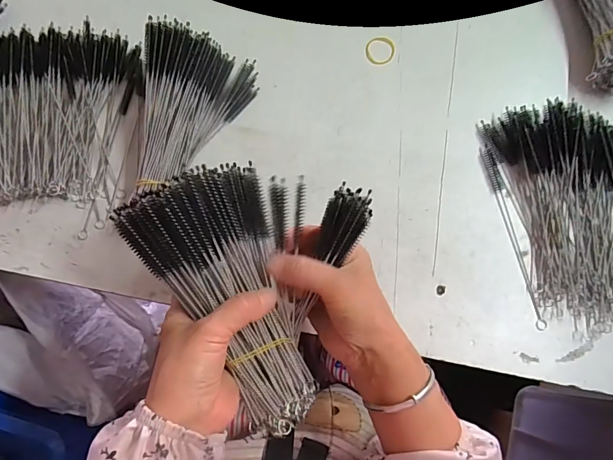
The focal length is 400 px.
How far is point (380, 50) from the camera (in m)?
0.481
